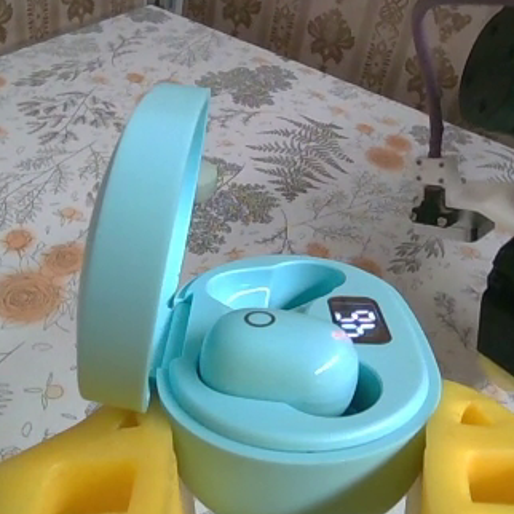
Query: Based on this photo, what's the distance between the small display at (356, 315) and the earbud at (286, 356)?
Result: Best guess: 0.025 m.
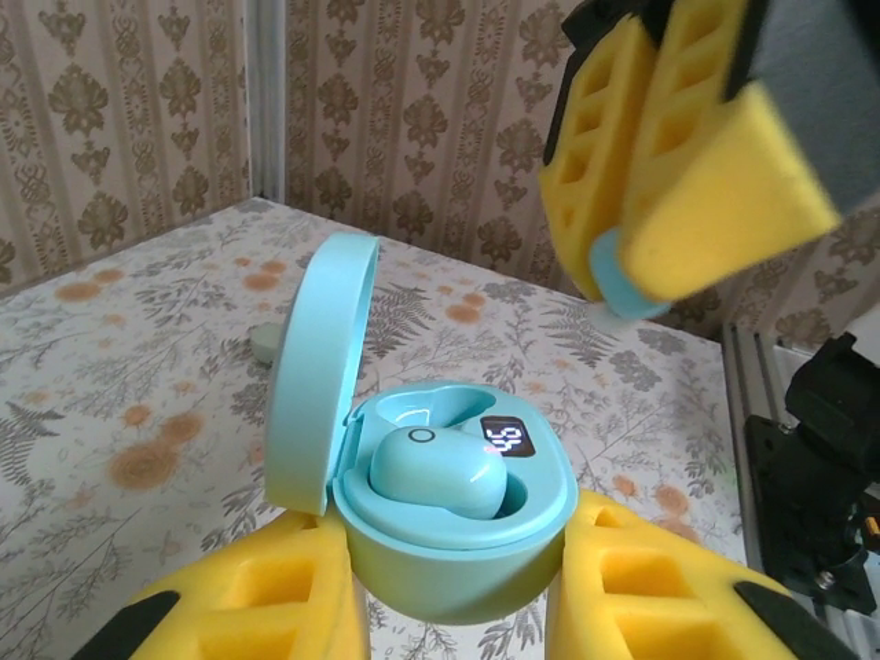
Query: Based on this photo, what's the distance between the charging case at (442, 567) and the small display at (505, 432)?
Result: Best guess: 0.034 m.
